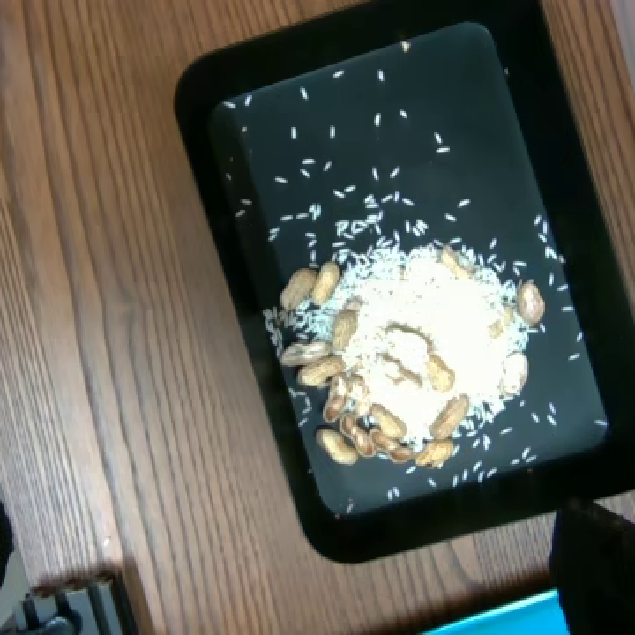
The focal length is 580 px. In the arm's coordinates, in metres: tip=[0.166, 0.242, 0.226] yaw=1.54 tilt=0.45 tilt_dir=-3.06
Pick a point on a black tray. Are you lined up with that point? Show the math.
Black tray: pixel (246, 108)
Where the gripper would land: (300, 374)
Error right in the picture ≈ -0.033 m
Error up in the picture ≈ 0.150 m
Picture right, in the arm's axes = (cos(yaw), sin(yaw)) = (cos(1.54), sin(1.54)) = (0.031, 1.000)
Picture up, in the arm's axes = (-sin(yaw), cos(yaw)) = (-1.000, 0.031)
Move = error right · picture right + error up · picture up = -0.033 · (0.031, 1.000) + 0.150 · (-1.000, 0.031) = (-0.151, -0.028) m
New position = tip + move = (0.166, 0.242) + (-0.151, -0.028) = (0.015, 0.214) m
Length of the move = √((-0.151)² + (-0.028)²) = 0.154 m
Lined up (within 0.02 m)? 0.154 ≥ 0.02, so no
